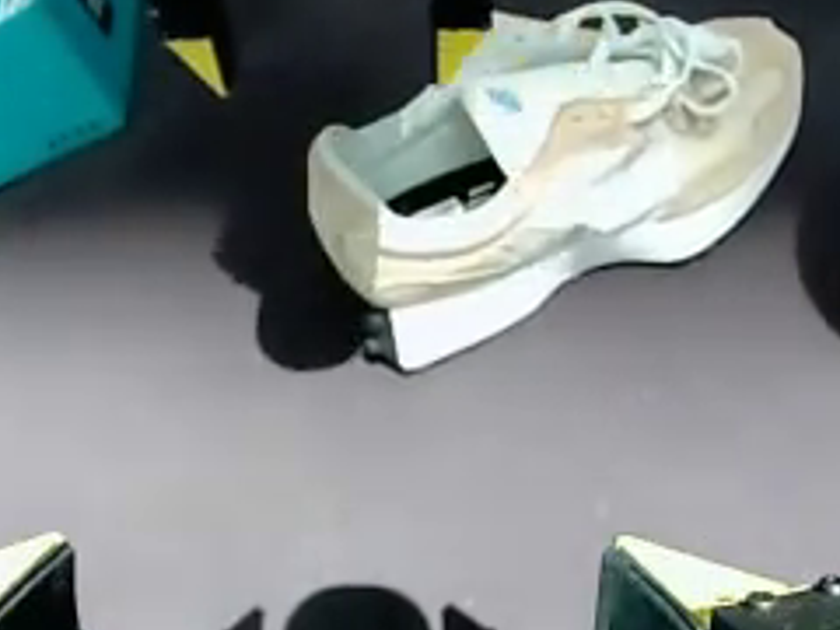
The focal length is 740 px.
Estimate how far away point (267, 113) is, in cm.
53.6
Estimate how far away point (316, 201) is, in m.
0.331
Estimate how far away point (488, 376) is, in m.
0.360
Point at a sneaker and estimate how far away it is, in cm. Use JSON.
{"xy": [561, 162], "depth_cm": 30.0}
